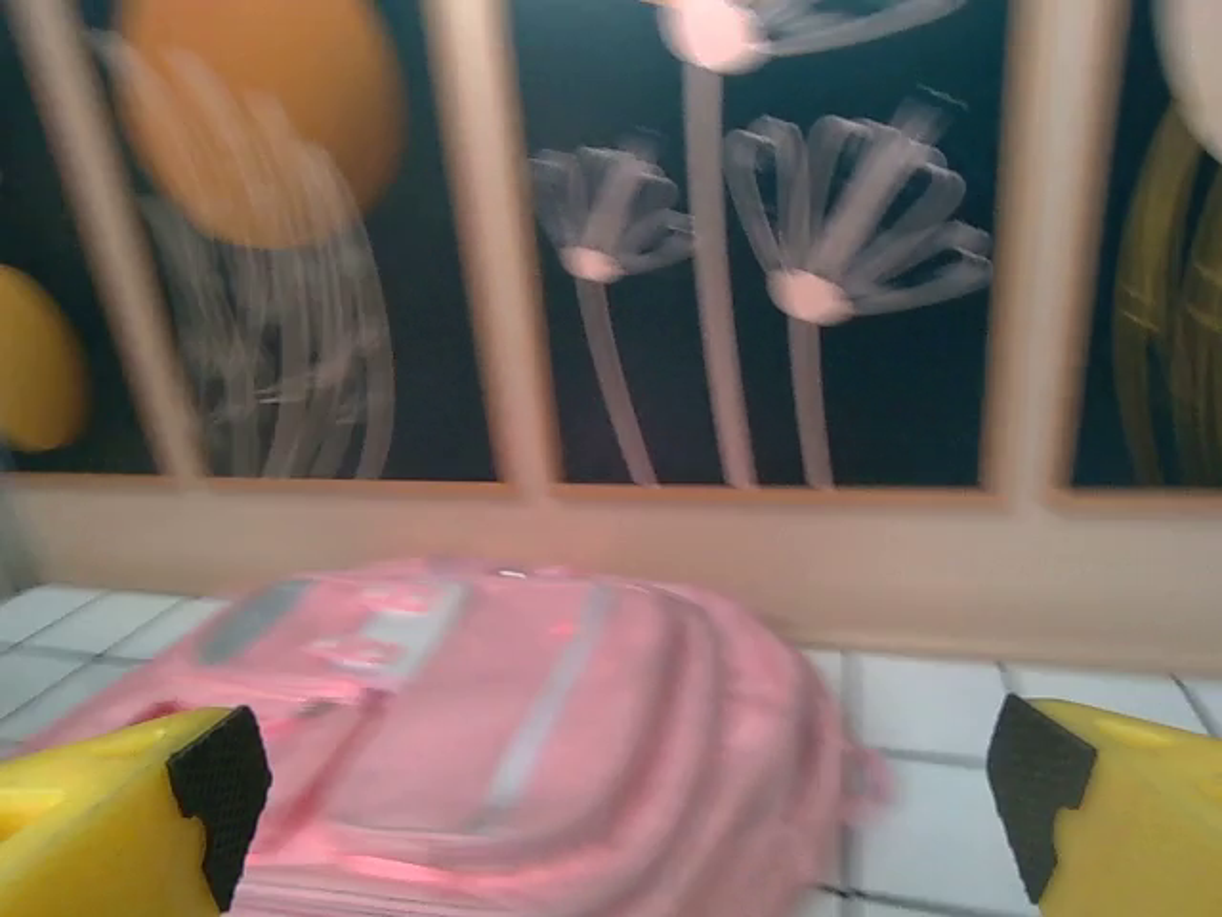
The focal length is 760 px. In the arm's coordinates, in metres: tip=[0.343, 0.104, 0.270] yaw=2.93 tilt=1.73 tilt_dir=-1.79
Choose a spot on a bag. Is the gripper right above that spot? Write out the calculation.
Bag: pixel (497, 765)
Going straight down, the gripper lands: below the picture
Gap right in the picture ≈ -0.077 m
Gap up in the picture ≈ 0.225 m
Picture right, in the arm's axes = (cos(yaw), sin(yaw)) = (cos(2.93), sin(2.93)) = (-0.978, 0.210)
Picture up, in the arm's axes = (-sin(yaw), cos(yaw)) = (-0.210, -0.978)
Move = gap right * picture right + gap up * picture up = -0.077 * (-0.978, 0.210) + 0.225 * (-0.210, -0.978) = (0.028, -0.236) m
Target = tip + move = (0.343, 0.104) + (0.028, -0.236) = (0.371, -0.132) m
Distance to move = sqrt(0.028^2 + (-0.236)^2) = 0.238 m
Lined up (within 0.02 m)? 0.238 >= 0.02, so no
